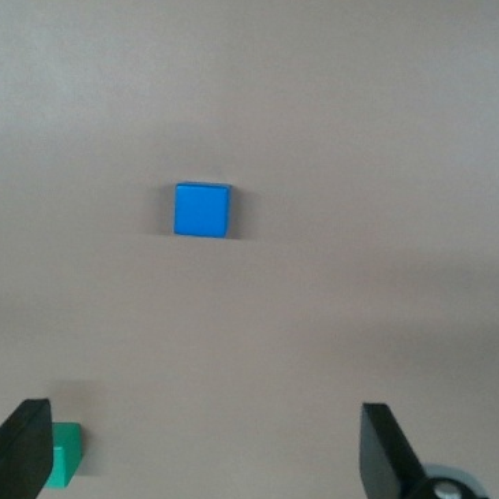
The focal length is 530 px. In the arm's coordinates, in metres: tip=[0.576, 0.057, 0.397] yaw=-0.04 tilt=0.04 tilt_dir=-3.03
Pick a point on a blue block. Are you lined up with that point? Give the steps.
Blue block: at (203, 211)
Spot straight below the gripper: (249, 232)
Gap right in the picture ≈ -0.043 m
Gap up in the picture ≈ 0.028 m
Picture right, in the arm's axes = (cos(yaw), sin(yaw)) = (cos(-0.04), sin(-0.04)) = (0.999, -0.040)
Picture up, in the arm's axes = (-sin(yaw), cos(yaw)) = (0.040, 0.999)
Move = gap right × picture right + gap up × picture up = -0.043 × (0.999, -0.040) + 0.028 × (0.040, 0.999) = (-0.042, 0.030) m
Target = tip + move = (0.576, 0.057) + (-0.042, 0.030) = (0.534, 0.087) m
Length of the move = √((-0.042)² + 0.030²) = 0.052 m
Lined up (within 0.02 m)? 0.052 ≥ 0.02, so no
